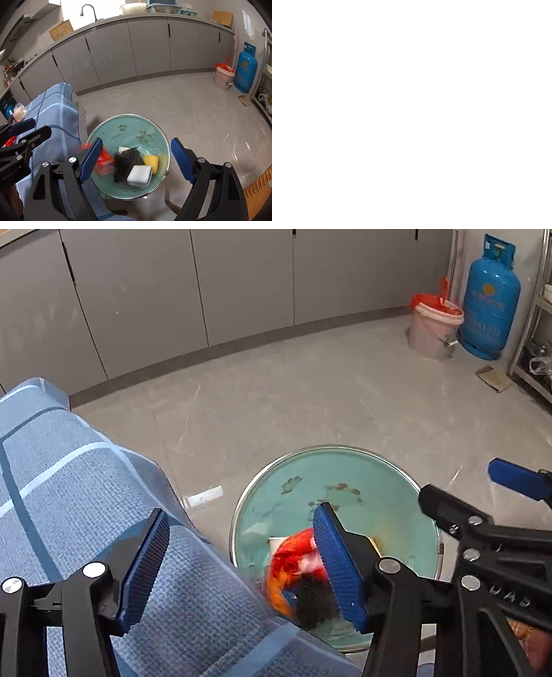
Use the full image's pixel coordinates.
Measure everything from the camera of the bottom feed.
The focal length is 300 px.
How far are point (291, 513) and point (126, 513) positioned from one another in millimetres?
273

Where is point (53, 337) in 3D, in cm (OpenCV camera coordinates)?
(-76.8, -40.3, 76.8)

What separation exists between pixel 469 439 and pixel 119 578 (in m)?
1.150

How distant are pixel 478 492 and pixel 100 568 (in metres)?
1.005

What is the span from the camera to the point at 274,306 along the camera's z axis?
3.779ft

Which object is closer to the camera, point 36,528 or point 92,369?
point 36,528

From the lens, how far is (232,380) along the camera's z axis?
3.659 ft

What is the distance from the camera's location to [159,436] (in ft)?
3.044

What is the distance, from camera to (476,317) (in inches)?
46.88

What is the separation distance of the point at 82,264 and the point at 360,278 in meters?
1.213

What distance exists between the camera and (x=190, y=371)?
3.796ft

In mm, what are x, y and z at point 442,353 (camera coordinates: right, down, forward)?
(819, -457, 1212)

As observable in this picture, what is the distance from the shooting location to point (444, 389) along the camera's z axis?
111.3 cm

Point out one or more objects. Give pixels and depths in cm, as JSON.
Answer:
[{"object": "blue checked tablecloth", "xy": [59, 486], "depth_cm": 19.0}, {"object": "basin", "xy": [339, 472], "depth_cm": 36.6}]

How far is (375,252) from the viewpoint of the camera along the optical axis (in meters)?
1.159

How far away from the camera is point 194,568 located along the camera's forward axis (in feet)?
0.529

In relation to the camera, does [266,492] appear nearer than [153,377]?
Yes

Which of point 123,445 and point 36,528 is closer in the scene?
point 36,528
